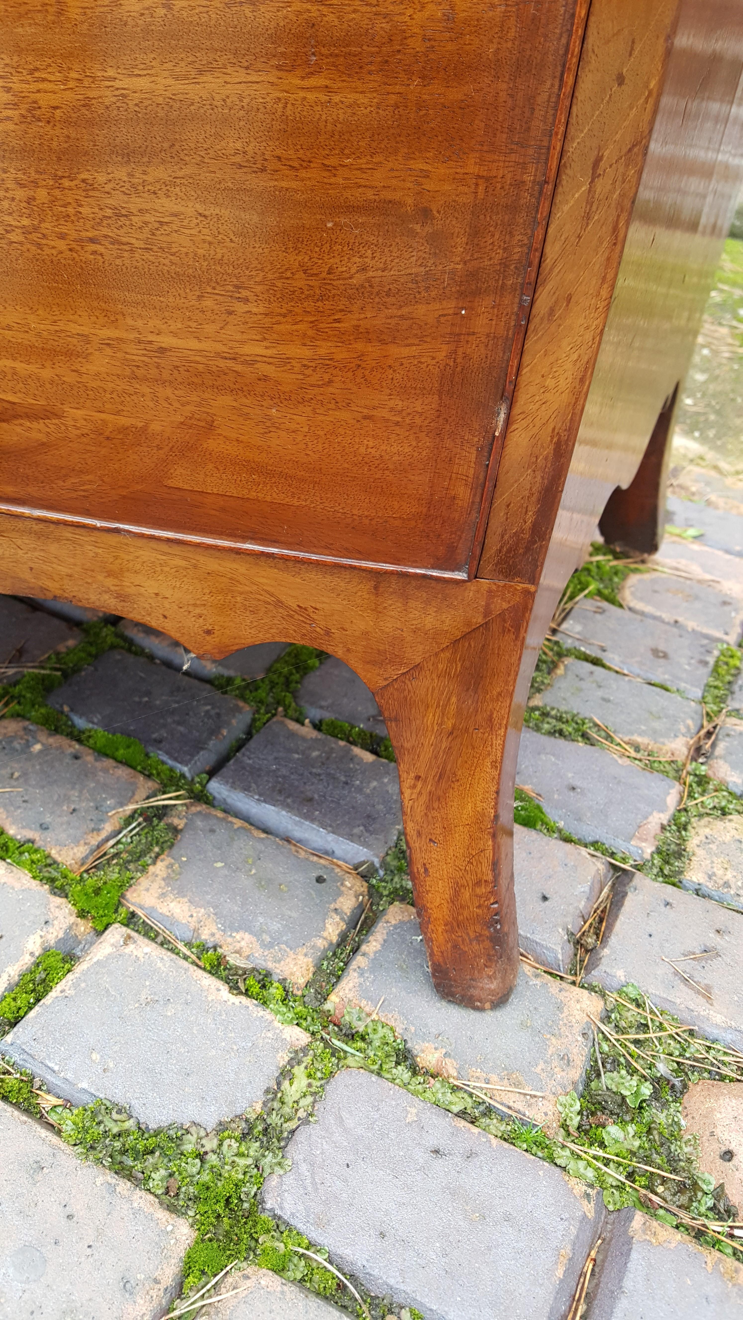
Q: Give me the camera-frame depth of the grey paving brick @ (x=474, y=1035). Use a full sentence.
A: The depth at the grey paving brick @ (x=474, y=1035) is 0.499 m.
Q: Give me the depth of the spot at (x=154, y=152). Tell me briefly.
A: The depth at the spot at (x=154, y=152) is 0.360 m.
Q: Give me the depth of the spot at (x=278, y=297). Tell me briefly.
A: The depth at the spot at (x=278, y=297) is 0.373 m.
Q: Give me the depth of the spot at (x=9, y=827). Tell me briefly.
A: The depth at the spot at (x=9, y=827) is 0.574 m.
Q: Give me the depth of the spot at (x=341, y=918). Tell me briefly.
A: The depth at the spot at (x=341, y=918) is 0.542 m.
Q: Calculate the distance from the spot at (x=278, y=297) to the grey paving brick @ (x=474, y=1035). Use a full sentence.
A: A straight line from the spot at (x=278, y=297) to the grey paving brick @ (x=474, y=1035) would be 0.318 m long.
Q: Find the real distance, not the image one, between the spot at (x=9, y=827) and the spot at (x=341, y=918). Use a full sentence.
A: The estimated distance from the spot at (x=341, y=918) to the spot at (x=9, y=827) is 0.175 m.
